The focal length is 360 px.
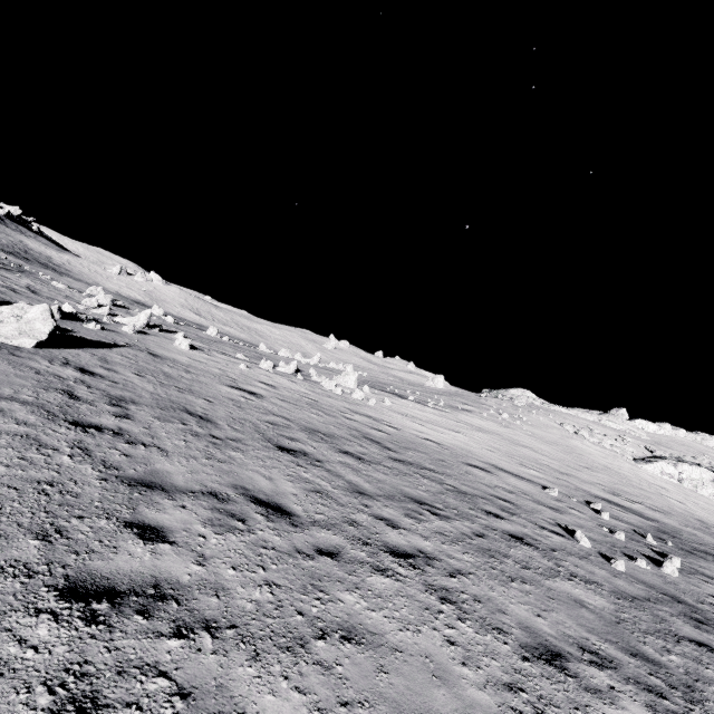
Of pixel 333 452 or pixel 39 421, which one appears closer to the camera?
pixel 39 421

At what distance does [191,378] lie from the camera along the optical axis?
13117 mm

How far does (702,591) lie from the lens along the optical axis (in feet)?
29.2

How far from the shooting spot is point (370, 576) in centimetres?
483

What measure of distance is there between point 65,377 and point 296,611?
813 centimetres

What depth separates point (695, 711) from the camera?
14.5 ft

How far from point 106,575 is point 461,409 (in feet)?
98.6

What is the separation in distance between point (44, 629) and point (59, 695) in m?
0.58

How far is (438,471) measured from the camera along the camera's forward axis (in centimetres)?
1187

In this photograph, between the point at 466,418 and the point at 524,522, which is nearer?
the point at 524,522

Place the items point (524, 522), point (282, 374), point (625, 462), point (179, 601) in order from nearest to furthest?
1. point (179, 601)
2. point (524, 522)
3. point (282, 374)
4. point (625, 462)

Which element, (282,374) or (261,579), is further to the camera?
(282,374)

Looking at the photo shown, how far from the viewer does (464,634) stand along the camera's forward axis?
170 inches

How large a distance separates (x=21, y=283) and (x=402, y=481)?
94.0 feet

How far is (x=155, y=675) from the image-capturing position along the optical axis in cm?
262

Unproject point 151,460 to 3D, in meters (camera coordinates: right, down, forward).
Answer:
(-3.39, 1.70, 5.89)

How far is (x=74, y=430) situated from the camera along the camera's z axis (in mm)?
5980

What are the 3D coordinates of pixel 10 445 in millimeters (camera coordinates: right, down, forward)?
(-4734, 1212, 4879)

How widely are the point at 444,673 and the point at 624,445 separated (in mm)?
43354

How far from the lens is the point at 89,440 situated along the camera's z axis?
5.83 metres

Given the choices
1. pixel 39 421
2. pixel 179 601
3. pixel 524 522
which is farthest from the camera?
pixel 524 522

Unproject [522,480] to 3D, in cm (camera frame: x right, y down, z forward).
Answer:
(683, 508, 1471)

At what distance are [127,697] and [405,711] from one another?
2185 millimetres
